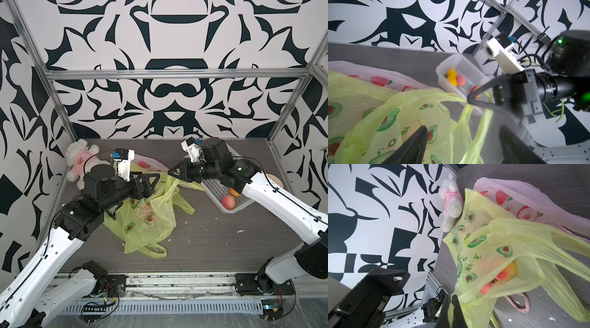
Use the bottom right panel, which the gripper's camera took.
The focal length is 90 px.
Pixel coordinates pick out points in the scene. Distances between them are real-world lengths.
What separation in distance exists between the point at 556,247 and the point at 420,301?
863 mm

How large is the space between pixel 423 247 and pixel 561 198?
0.678 meters

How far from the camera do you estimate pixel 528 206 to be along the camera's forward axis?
0.249 meters

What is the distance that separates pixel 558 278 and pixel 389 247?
0.707 metres

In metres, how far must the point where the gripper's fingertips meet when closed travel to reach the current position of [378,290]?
0.166

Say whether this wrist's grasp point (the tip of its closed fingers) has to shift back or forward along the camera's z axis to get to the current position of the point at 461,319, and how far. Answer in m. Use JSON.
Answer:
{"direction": "back", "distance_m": 0.032}

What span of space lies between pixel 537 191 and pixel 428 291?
0.766 metres

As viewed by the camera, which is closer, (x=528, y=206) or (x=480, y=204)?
(x=528, y=206)

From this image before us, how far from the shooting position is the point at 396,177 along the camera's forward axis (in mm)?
486

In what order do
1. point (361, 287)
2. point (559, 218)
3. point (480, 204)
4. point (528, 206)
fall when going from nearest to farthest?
point (361, 287) → point (559, 218) → point (528, 206) → point (480, 204)

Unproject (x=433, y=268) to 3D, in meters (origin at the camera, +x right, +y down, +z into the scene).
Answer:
(-0.168, 0.172, 0.769)

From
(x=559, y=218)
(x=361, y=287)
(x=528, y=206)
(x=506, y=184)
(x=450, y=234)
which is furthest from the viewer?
(x=450, y=234)

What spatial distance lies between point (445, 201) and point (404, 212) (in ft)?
0.837

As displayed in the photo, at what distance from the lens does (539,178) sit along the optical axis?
0.932 feet

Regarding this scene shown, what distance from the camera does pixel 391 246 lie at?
0.548 meters

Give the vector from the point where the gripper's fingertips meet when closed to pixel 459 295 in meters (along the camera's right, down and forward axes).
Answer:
(0.012, 0.048, 0.106)

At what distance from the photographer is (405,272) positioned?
152 mm

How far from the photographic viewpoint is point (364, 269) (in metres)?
0.496

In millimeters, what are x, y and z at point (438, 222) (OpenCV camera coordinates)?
(-118, -170, 696)

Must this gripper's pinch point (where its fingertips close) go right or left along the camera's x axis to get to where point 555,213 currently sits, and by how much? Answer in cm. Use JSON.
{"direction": "right", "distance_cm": 23.8}

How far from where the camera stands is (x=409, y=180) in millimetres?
523

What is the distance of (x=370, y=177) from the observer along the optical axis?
0.428 m

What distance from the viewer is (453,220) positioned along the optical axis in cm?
48.0

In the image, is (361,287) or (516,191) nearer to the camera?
(361,287)

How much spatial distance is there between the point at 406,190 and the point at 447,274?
518 millimetres

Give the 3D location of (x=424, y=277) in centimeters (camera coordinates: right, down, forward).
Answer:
(-23.5, 23.1, 73.8)
